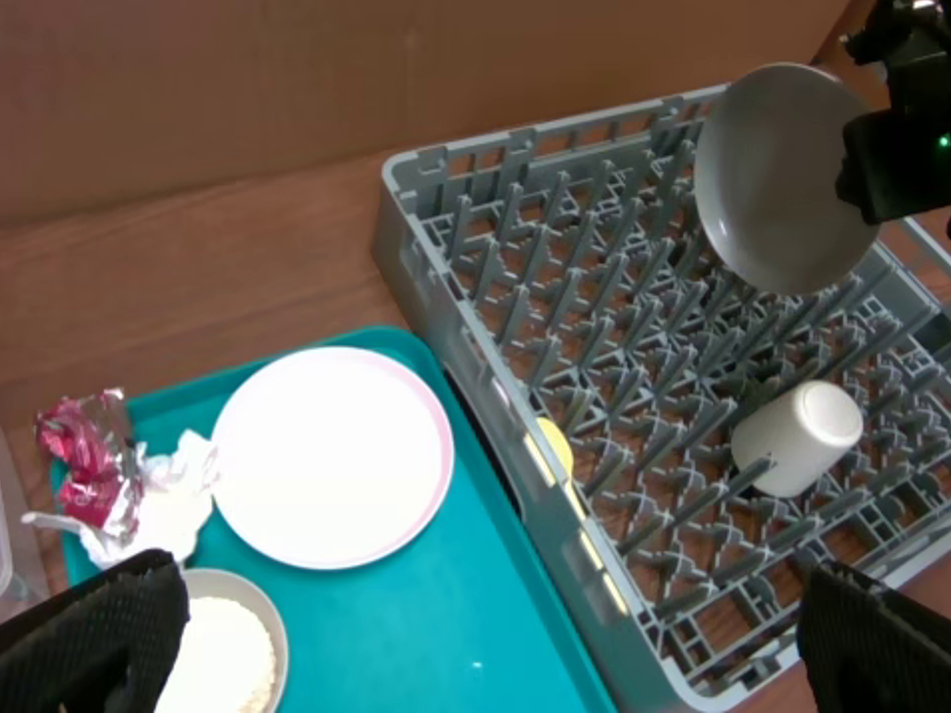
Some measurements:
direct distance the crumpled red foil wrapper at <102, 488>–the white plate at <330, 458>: 15.8 cm.
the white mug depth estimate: 47.9 cm.
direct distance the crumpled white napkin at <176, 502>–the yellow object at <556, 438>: 28.1 cm.
